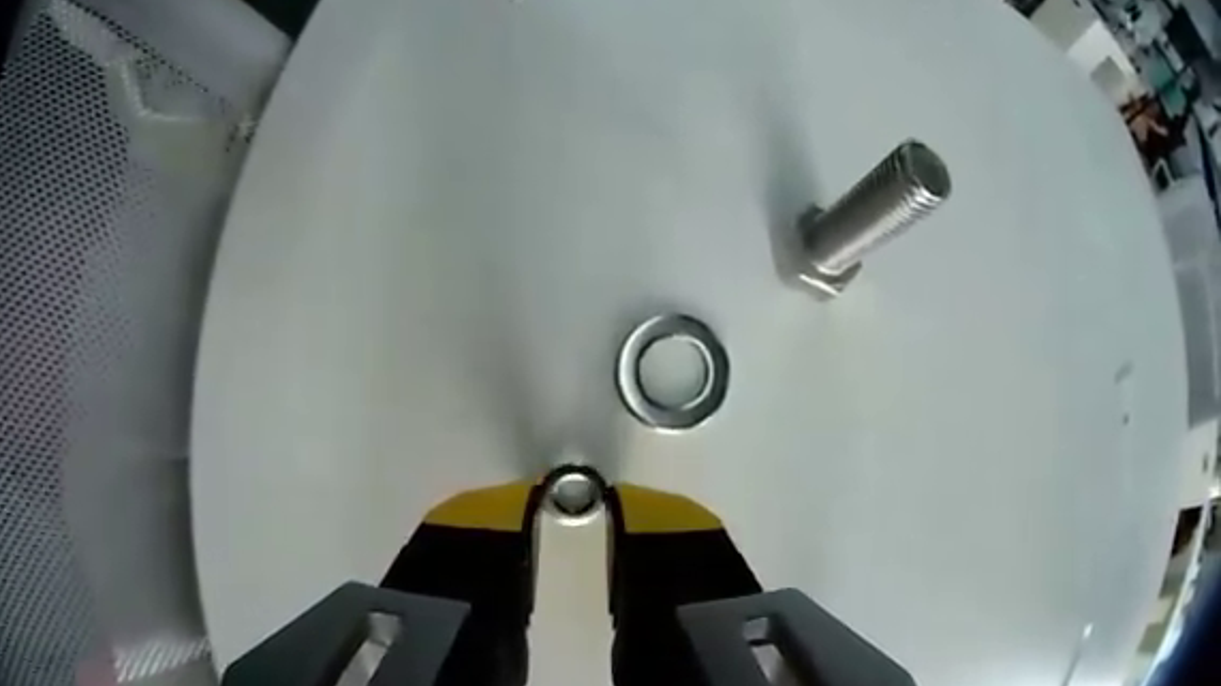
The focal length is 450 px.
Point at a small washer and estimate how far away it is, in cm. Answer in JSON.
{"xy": [696, 409], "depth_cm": 12.7}
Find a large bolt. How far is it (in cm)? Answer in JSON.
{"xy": [905, 189], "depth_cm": 8.4}
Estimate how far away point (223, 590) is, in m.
0.105
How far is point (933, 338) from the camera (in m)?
0.133
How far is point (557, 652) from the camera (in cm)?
10.5
